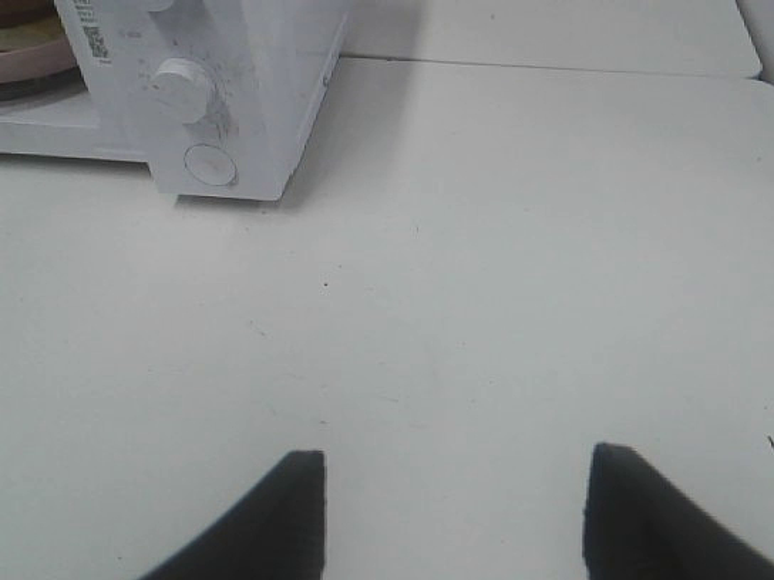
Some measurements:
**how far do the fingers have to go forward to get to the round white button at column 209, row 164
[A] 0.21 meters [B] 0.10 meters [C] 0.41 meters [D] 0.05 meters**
[C]

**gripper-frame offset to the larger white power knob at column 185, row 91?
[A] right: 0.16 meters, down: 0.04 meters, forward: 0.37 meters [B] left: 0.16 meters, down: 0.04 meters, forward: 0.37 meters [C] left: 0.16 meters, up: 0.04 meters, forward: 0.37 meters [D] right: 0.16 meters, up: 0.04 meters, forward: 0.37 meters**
[C]

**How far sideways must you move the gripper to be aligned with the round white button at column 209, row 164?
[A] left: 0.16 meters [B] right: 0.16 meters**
[A]

